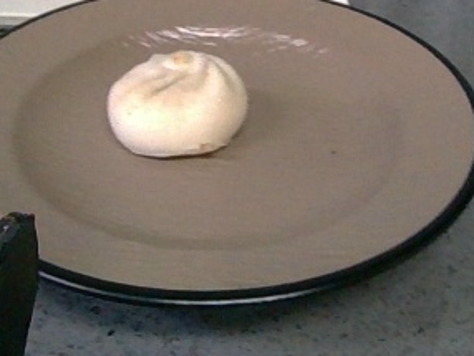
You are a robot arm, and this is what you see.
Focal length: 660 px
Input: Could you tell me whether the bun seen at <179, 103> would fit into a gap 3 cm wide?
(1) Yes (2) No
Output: 2
